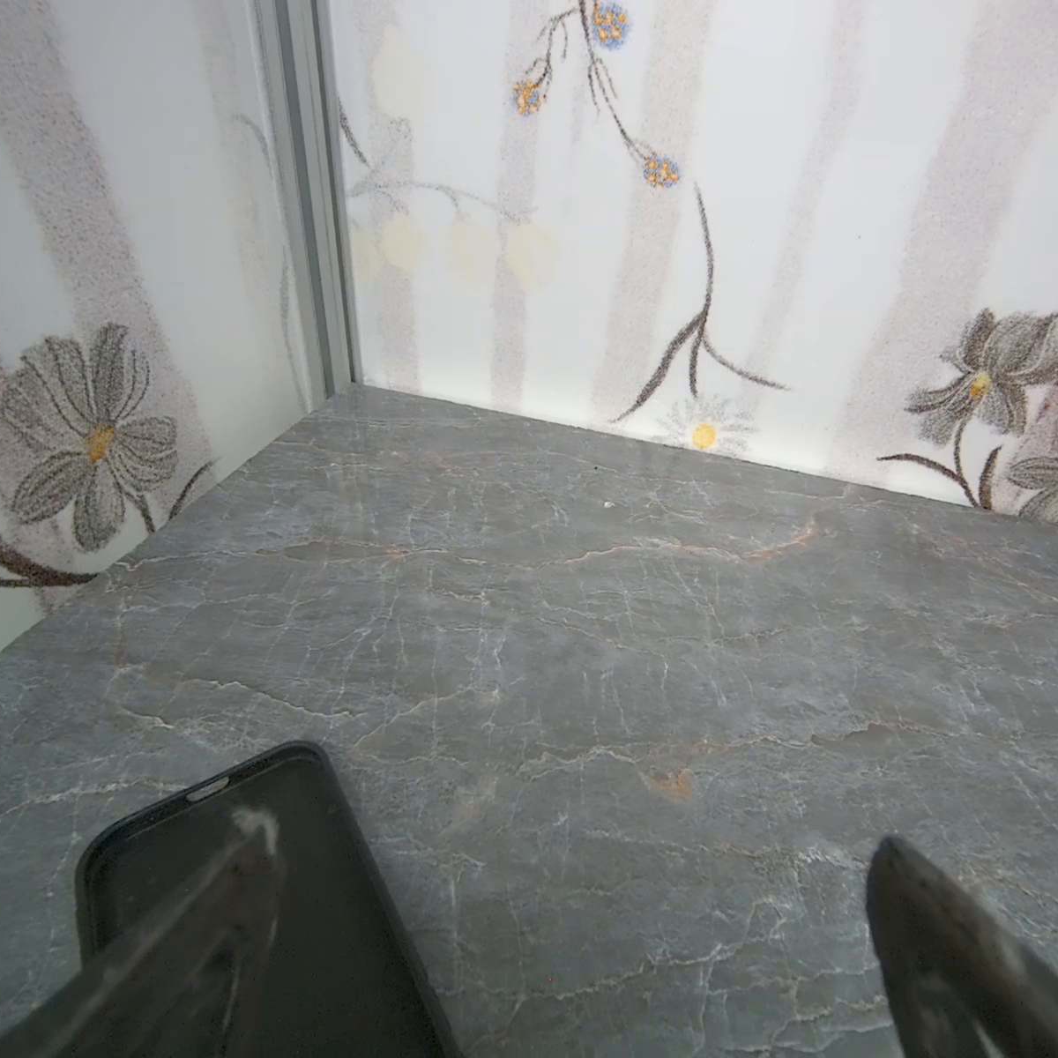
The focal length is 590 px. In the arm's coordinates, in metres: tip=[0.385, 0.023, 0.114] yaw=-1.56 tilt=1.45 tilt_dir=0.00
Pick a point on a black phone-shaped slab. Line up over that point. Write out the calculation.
Black phone-shaped slab: pixel (346, 915)
Going straight down, the gripper lands: below the image
Error right in the image ~ -0.057 m
Error up in the image ~ 0.039 m
Image right, in the arm's axes = (cos(yaw), sin(yaw)) = (cos(-1.56), sin(-1.56)) = (0.011, -1.000)
Image up, in the arm's axes = (-sin(yaw), cos(yaw)) = (1.000, 0.011)
Move = error right * image right + error up * image up = -0.057 * (0.011, -1.000) + 0.039 * (1.000, 0.011) = (0.038, 0.057) m
Target = tip + move = (0.385, 0.023) + (0.038, 0.057) = (0.423, 0.080) m
Distance to move = sqrt(0.038**2 + 0.057**2) = 0.069 m
Lined up before the move (within 0.02 m)? 0.069 >= 0.02, so no
